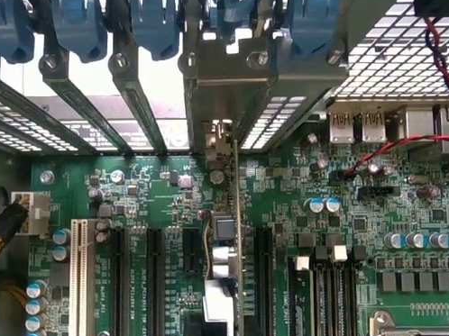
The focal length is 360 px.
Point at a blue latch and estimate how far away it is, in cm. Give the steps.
Pixel: (77, 19)
Edge pixels: (53, 21), (101, 14)
Size in the image = √((101 - 53)² + (21 - 14)²) = 49 px
Real size ≈ 1.2 cm
Distance from the camera = focal length · real size / size in the image = 360 · 1.2 / 49 = 8.8 cm
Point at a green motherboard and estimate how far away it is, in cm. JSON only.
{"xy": [356, 216], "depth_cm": 20.7}
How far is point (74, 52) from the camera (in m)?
0.095
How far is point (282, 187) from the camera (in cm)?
20.9
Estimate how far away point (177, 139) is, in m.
0.199
